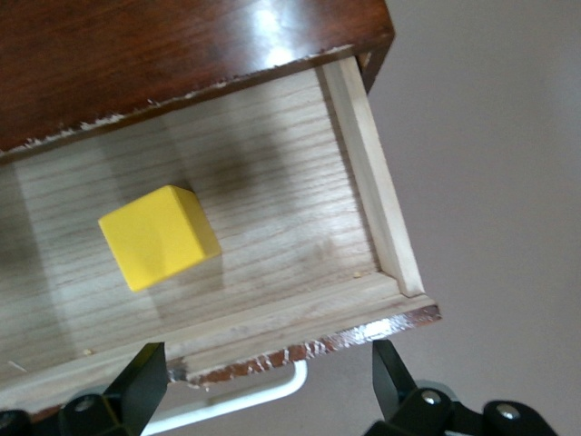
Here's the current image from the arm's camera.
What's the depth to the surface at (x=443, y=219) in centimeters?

Close to 36.8 centimetres.

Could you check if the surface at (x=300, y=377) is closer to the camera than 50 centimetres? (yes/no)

Yes.

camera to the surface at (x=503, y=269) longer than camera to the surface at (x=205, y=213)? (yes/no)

Yes.

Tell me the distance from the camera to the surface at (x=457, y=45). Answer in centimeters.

The camera is 37.9 centimetres from the surface at (x=457, y=45).

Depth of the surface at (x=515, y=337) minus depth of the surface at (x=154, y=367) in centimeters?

By about 22.3 centimetres.

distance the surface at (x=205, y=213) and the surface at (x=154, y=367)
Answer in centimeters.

That's roughly 13.4 centimetres.

